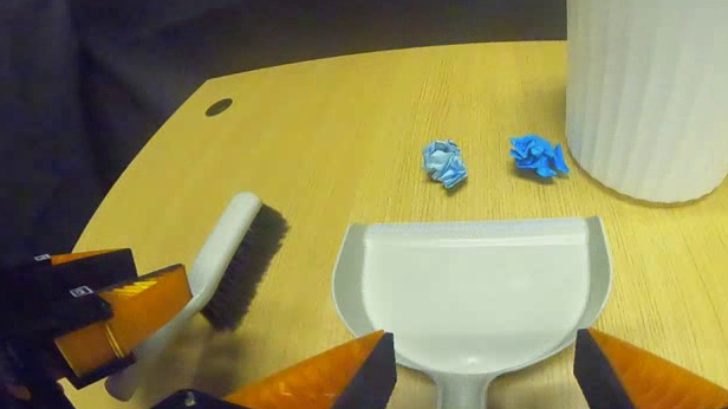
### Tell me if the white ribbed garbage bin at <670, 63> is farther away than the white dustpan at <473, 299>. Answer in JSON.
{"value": false}

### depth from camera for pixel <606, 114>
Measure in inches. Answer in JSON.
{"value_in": 9.3}

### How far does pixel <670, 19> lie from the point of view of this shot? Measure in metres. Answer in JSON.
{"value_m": 0.137}

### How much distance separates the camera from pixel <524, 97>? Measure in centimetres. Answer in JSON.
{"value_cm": 42.0}

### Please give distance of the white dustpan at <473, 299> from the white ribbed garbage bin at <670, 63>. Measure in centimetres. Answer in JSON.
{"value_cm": 23.0}

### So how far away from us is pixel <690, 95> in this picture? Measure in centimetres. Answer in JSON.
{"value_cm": 16.4}

